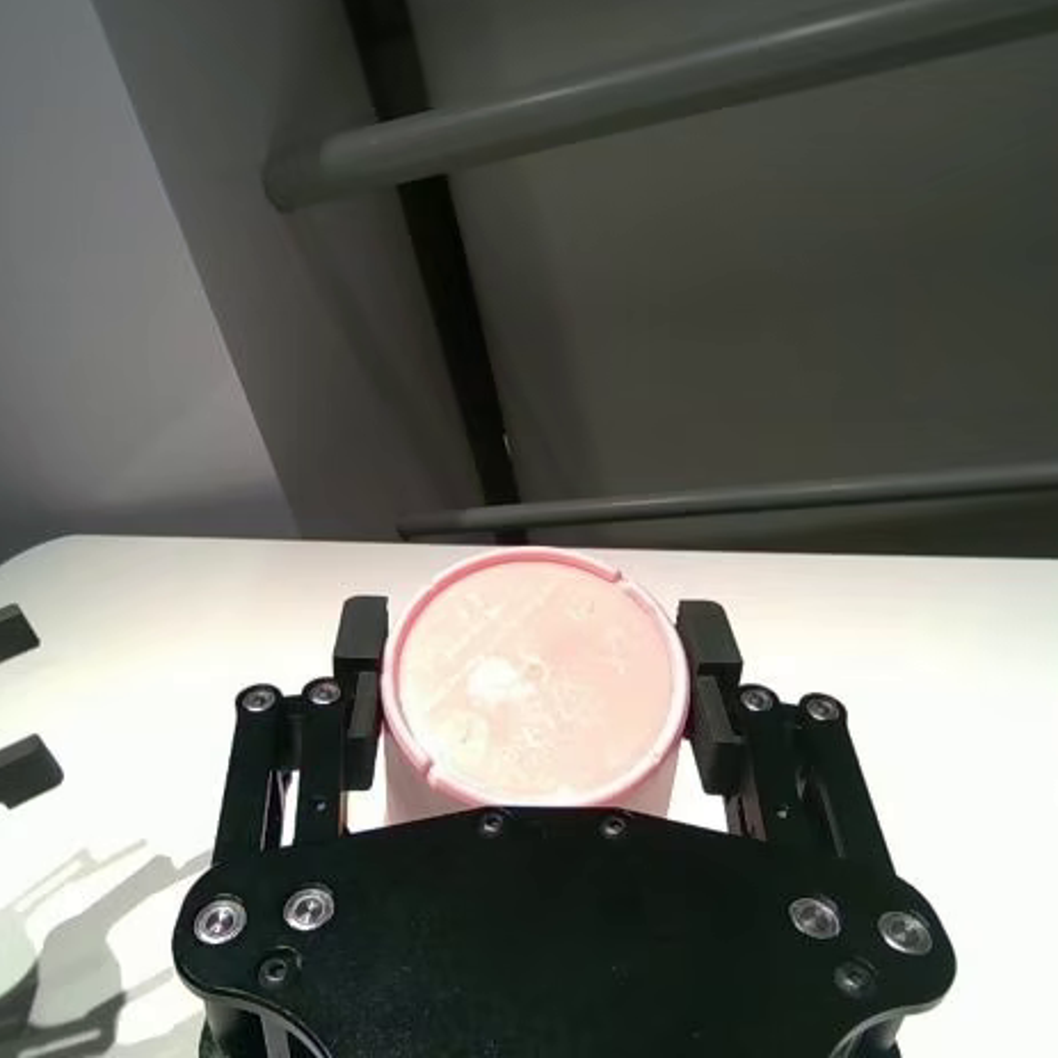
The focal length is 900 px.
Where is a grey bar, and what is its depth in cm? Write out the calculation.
Pixel: (997, 5)
Edges: (723, 42), (738, 104)
Size in the image = √((738 - 723)² + (104 - 42)²) = 64 px
Real size ≈ 4.2 cm
Distance = focal length · real size / size in the image = 900 · 4.2 / 64 = 59.1 cm
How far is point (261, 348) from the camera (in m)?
0.71
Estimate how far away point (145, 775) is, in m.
0.47
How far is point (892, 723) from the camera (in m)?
0.37
